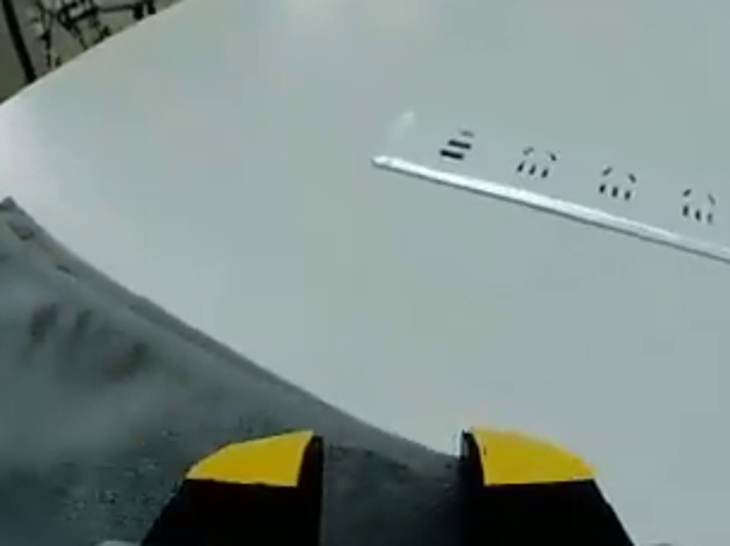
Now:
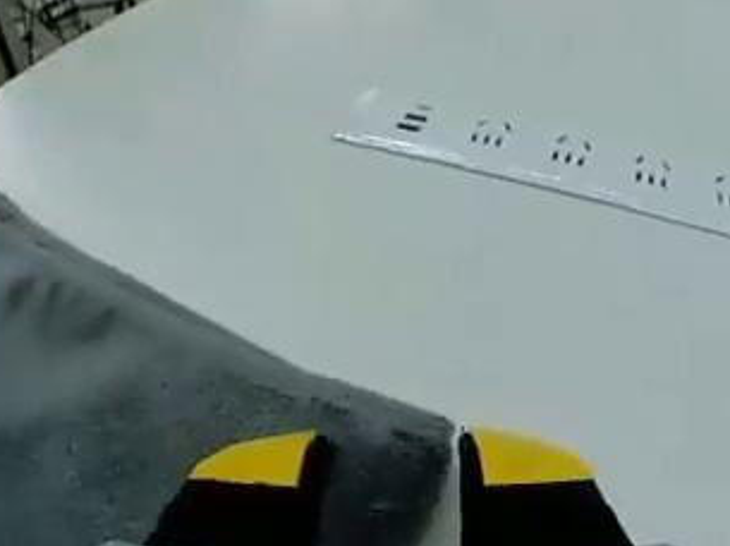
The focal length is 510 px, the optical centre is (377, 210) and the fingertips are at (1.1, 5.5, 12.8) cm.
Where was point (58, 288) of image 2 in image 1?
[86, 318]
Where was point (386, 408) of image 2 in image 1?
[409, 450]
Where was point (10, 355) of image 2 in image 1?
[34, 387]
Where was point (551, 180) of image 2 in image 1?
[583, 211]
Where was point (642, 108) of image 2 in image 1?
[668, 131]
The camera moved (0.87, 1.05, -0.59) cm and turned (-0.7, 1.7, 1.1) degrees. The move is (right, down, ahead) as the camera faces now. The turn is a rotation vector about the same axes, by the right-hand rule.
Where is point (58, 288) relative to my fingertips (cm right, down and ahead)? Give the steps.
Same point in image 1: (86, 318)
Lens distortion: too large to triangulate
Estimated depth ≈ 20.1 cm
Right of the camera ≈ -14.8 cm
Down from the camera ≈ 3.6 cm
Offset = (right, down, depth) - fingertips = (-14.8, 3.6, 20.1) - (1.1, 5.5, 12.8) = (-15.9, -1.9, 7.3) cm
Is that point where the fingertips would close? no
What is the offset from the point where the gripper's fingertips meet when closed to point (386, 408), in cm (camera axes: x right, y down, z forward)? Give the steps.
Same point in image 1: (409, 450)
Lens distortion: too large to triangulate
Estimated depth ≈ 13.7 cm
Right of the camera ≈ 0.3 cm
Down from the camera ≈ 5.6 cm
Offset = (right, down, depth) - fingertips = (0.3, 5.6, 13.7) - (1.1, 5.5, 12.8) = (-0.8, 0.1, 0.9) cm
Is that point where the fingertips would close? maybe
